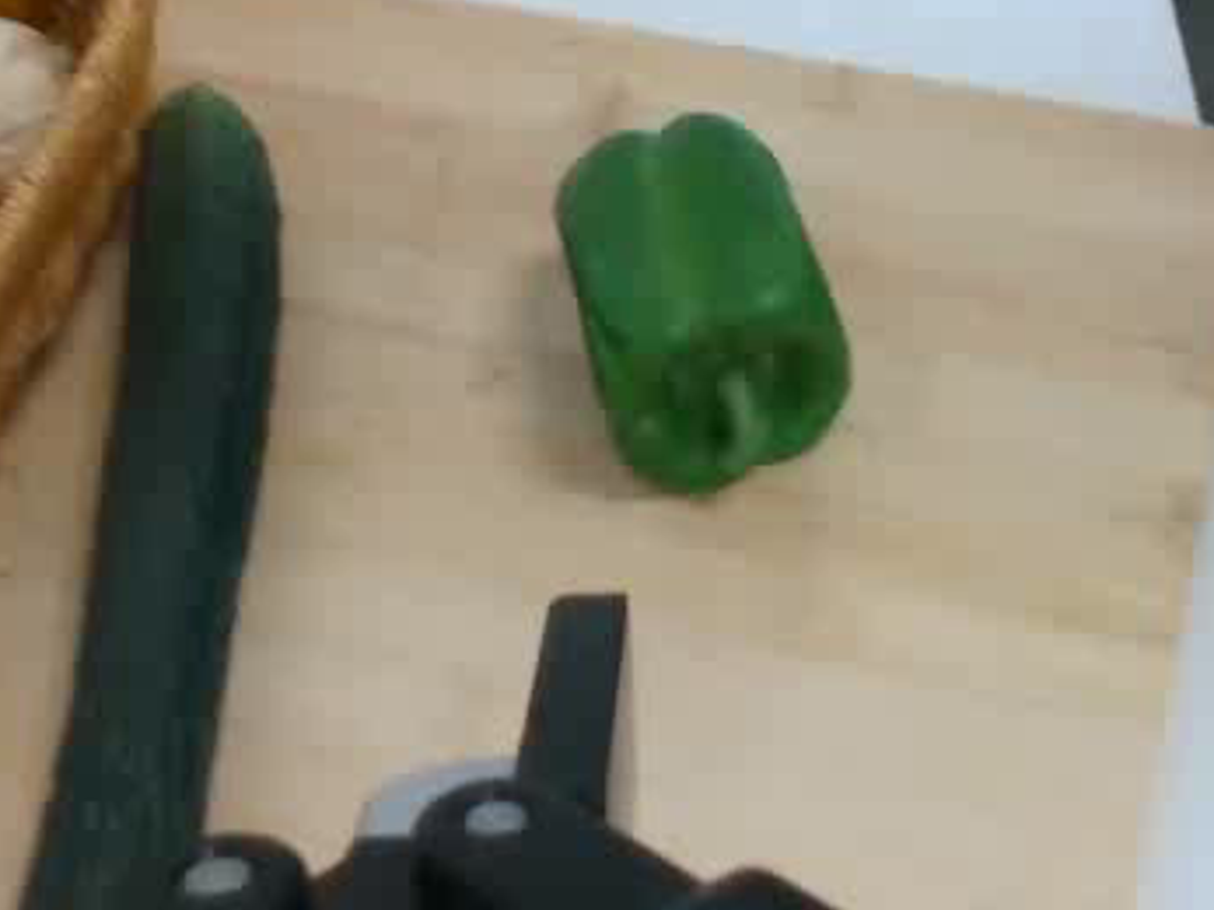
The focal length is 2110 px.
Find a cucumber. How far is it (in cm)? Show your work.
Pixel: (127, 803)
Edge pixels: (77, 657), (222, 681)
Size in the image = √((222 − 77)² + (681 − 657)²) = 147 px
Actual size ≈ 3.3 cm
Distance = focal length × actual size / size in the image = 2110 × 3.3 / 147 = 47.4 cm
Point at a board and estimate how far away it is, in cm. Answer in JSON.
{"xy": [904, 638], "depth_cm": 52.3}
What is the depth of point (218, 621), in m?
0.510
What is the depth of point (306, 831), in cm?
49.8
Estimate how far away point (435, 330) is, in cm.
57.8
